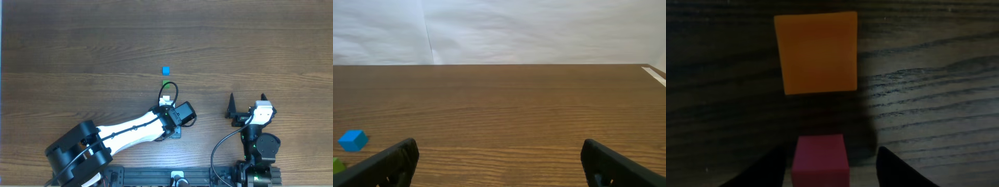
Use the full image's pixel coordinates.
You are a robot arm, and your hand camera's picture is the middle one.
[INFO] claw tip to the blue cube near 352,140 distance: 32.4 centimeters.
